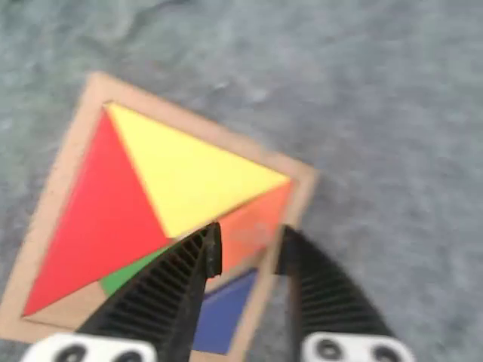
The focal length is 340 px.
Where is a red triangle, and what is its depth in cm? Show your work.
Pixel: (108, 226)
Opposite edges: (63, 212), (156, 249)
Apparent size = sqrt((156 - 63)^2 + (249 - 212)^2) = 100 px
True size: about 4.5 cm
Distance from the camera = focal length * true size / apparent size = 340 * 4.5 / 100 = 15.3 cm
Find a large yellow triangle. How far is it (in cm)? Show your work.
Pixel: (193, 180)
Opposite edges: (163, 225), (199, 139)
Apparent size = sqrt((199 - 163)^2 + (225 - 139)^2) = 93 px
True size: about 4.6 cm
Distance from the camera = focal length * true size / apparent size = 340 * 4.6 / 93 = 16.8 cm
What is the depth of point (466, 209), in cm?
23.6
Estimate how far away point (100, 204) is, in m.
0.157
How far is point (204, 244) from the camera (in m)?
0.120
